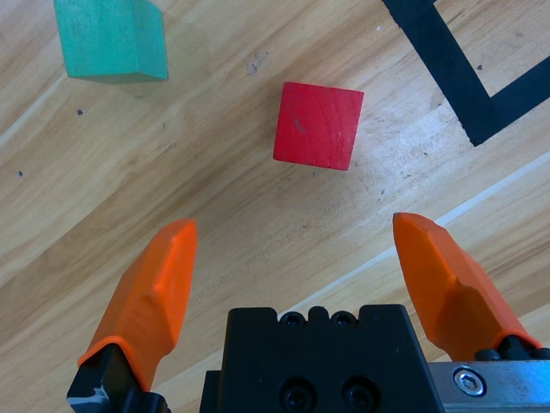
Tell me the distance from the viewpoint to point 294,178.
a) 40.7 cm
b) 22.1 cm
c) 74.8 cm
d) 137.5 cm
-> b
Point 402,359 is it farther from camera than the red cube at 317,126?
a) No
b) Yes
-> a
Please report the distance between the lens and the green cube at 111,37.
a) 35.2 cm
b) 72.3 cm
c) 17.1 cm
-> c
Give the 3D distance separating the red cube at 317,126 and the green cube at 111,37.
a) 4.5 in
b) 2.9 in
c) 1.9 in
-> a
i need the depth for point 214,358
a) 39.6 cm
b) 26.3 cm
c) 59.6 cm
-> b
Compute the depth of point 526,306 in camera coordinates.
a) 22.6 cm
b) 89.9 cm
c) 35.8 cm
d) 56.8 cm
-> a
